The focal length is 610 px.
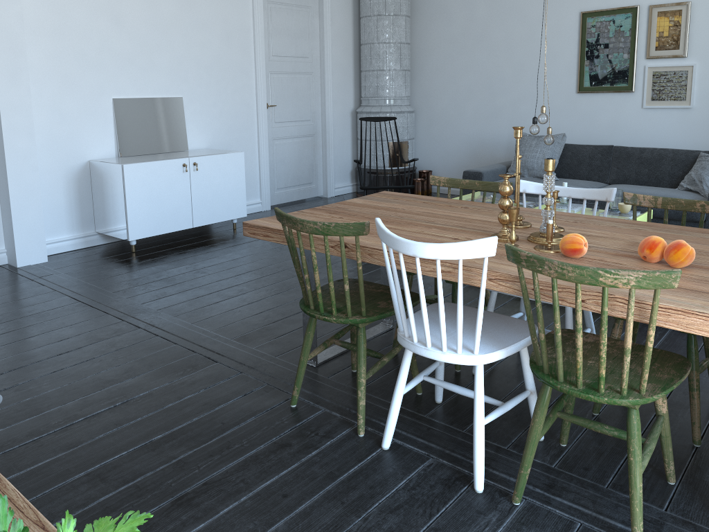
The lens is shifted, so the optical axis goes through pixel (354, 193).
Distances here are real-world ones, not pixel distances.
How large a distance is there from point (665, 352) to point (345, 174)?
5849 mm

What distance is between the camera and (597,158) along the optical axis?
19.3 ft

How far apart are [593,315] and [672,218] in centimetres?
187

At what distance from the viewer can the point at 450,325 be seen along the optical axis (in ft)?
7.13

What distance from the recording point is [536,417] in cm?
186

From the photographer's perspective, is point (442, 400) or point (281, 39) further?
point (281, 39)

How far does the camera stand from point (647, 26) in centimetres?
583

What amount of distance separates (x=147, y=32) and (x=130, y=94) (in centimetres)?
57

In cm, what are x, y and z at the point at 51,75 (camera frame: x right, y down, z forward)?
(-239, -93, 481)

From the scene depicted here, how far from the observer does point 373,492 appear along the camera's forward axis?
1.95m

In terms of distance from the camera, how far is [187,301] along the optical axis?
378 centimetres

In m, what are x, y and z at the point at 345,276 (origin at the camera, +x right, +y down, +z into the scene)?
(-0.03, 0.30, 2.21)

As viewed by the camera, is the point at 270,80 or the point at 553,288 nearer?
the point at 553,288

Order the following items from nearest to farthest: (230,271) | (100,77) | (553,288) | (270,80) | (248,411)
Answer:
(553,288) < (248,411) < (230,271) < (100,77) < (270,80)

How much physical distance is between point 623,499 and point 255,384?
1511mm

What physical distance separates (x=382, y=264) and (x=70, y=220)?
12.4 feet

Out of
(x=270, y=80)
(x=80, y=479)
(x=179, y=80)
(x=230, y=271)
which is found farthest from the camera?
(x=270, y=80)

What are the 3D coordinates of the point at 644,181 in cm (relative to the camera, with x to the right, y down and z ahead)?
(266, -11, 561)

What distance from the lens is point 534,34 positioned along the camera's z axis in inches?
258

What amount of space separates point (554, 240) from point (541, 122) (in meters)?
2.40

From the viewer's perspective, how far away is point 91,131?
510cm

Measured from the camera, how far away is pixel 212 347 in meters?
3.08

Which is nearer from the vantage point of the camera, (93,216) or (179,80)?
(93,216)
